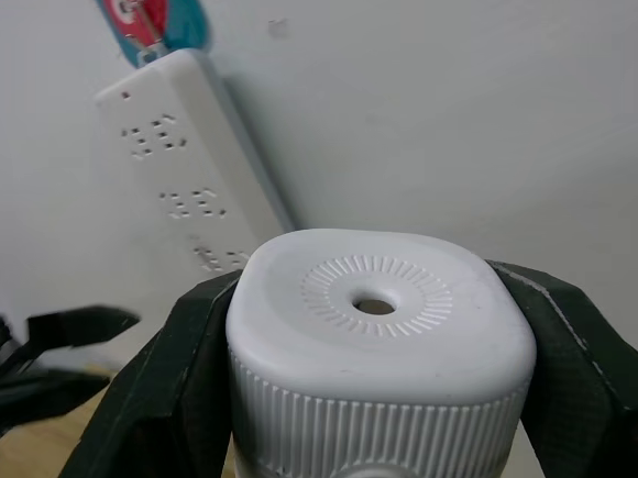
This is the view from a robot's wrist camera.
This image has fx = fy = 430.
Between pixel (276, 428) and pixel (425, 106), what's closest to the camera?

pixel (276, 428)

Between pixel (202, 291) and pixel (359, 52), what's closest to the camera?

pixel (202, 291)

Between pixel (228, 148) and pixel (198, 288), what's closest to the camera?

pixel (198, 288)

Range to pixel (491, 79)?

about 17.2 cm

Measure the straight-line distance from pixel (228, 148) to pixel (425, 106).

about 9.9 cm

